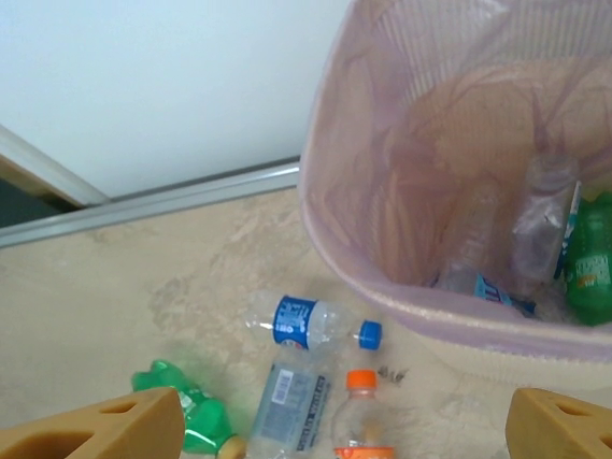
For the blue-capped bottle at pixel x=285, y=409 to stay on its side of the gripper but get farther away, must it move left or right in the camera's view?
Answer:
left
Does a band rising from the image's bottom edge touch the blue-capped bottle at pixel x=285, y=409 before it touches the blue-label bottle at pixel x=307, y=323?
Answer:
yes
